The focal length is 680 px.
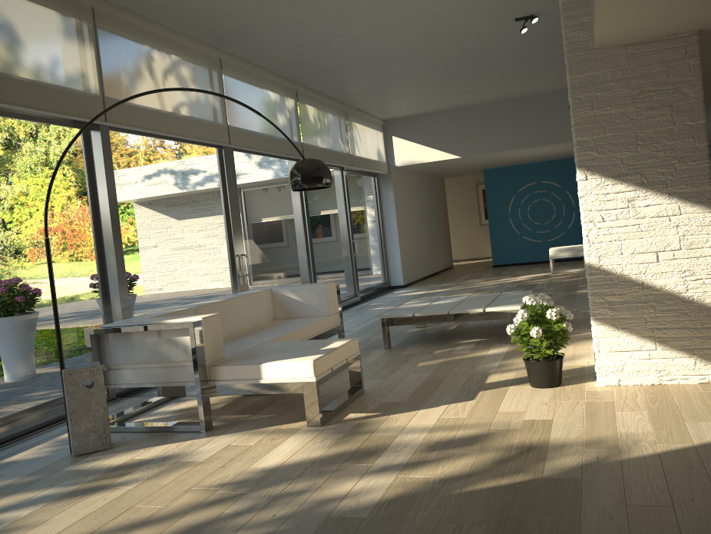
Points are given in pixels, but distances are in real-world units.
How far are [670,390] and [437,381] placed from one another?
1.45 m

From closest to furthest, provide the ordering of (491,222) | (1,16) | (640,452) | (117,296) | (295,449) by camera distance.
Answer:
(640,452) < (295,449) < (1,16) < (117,296) < (491,222)

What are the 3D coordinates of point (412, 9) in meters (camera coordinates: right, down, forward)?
(0.53, -2.37, 6.24)

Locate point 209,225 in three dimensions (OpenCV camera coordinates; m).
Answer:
(-1.40, -0.40, 6.54)

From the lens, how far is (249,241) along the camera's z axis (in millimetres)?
7271

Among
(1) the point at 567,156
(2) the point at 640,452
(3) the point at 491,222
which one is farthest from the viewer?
(3) the point at 491,222

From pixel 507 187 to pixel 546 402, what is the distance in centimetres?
1171

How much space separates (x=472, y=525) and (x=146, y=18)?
4.98 metres

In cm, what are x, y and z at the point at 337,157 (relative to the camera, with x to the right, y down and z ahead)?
(-26, -159, 985)

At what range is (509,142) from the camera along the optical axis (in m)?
11.6

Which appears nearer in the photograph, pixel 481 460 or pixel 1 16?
pixel 481 460

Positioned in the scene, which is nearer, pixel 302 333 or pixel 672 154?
pixel 672 154

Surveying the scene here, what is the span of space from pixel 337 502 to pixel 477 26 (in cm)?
565

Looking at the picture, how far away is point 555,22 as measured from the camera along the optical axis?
7.18m

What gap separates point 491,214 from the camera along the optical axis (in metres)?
15.2

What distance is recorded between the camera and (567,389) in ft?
13.2

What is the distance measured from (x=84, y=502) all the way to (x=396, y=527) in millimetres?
1457

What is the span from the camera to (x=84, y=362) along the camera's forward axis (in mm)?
4934

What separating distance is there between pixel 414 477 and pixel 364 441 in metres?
0.61

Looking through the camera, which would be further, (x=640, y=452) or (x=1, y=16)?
(x=1, y=16)

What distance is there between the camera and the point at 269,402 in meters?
4.53

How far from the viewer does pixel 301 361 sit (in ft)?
12.6

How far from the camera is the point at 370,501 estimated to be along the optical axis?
2.67 metres
